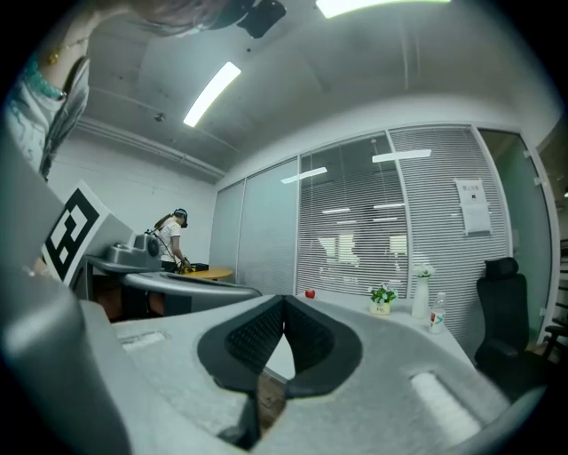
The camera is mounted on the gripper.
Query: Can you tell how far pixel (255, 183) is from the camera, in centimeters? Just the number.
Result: 228.2
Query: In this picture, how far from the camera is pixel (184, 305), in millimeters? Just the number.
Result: 66
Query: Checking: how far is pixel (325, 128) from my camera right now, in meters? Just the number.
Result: 1.610
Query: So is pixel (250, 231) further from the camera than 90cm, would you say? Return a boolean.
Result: true
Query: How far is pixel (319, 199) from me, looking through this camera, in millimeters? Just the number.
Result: 1499
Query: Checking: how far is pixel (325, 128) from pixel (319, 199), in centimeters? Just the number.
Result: 111.4
